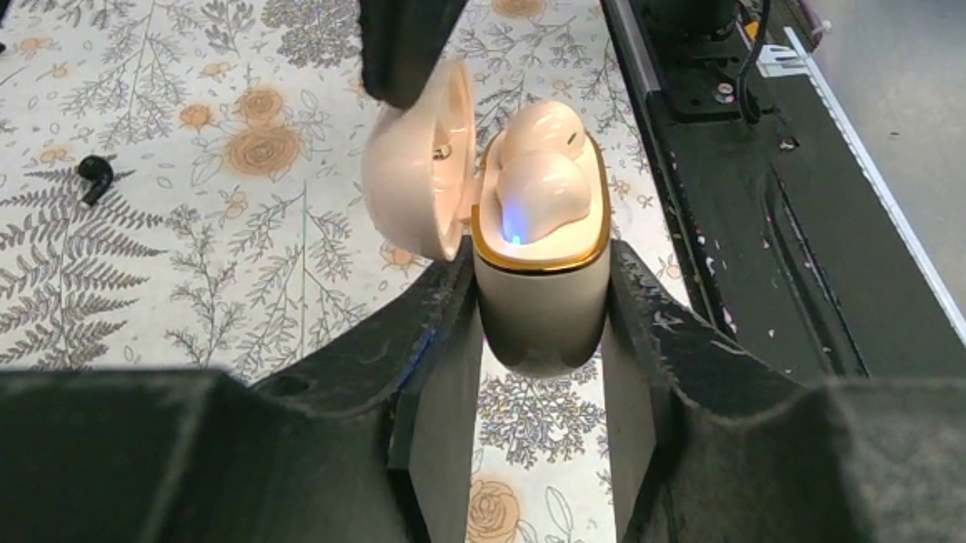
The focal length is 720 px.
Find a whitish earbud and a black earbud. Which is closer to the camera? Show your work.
Whitish earbud: pixel (545, 192), depth ≈ 11.3 cm
Black earbud: pixel (94, 167), depth ≈ 40.2 cm
Compare the depths: 11.3 < 40.2
Closer to the camera: whitish earbud
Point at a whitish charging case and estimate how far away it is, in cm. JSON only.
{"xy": [427, 195], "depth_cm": 10.5}
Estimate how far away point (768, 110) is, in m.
0.475
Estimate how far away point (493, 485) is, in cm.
31.3
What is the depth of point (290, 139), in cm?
44.3
